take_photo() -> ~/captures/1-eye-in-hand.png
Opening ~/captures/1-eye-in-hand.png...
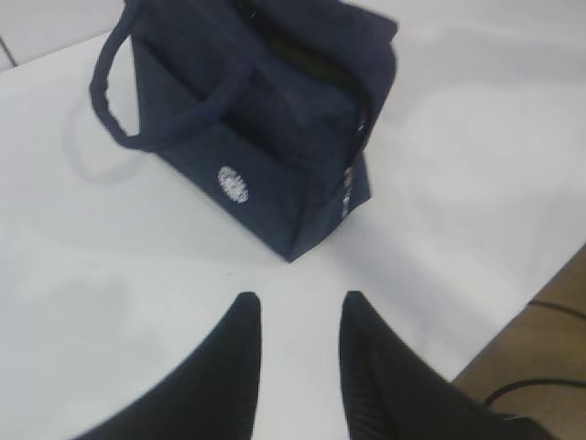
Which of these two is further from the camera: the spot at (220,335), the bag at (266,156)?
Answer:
The bag at (266,156).
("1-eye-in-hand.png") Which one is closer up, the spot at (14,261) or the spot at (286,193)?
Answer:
The spot at (286,193).
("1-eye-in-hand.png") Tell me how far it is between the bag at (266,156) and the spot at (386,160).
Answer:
20.4 cm.
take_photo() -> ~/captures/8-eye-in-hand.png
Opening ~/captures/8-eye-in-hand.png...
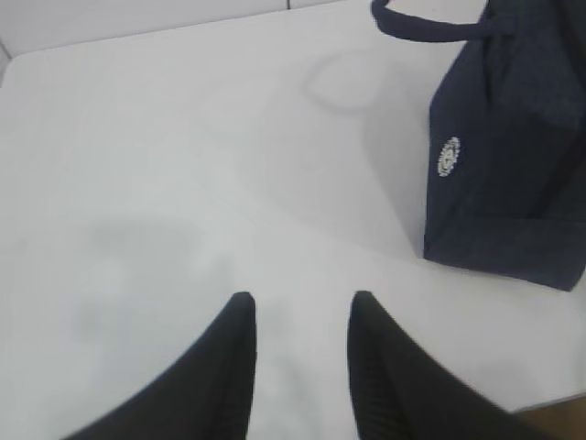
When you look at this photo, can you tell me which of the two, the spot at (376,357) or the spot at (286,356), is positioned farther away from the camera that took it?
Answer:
The spot at (286,356).
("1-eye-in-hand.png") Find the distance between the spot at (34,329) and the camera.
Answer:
35.3 cm.
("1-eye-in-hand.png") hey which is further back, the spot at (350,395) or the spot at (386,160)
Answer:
The spot at (386,160).
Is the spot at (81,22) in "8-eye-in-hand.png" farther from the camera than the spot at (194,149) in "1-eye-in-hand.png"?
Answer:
Yes.
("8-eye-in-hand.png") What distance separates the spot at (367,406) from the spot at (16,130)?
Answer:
54.0 cm.
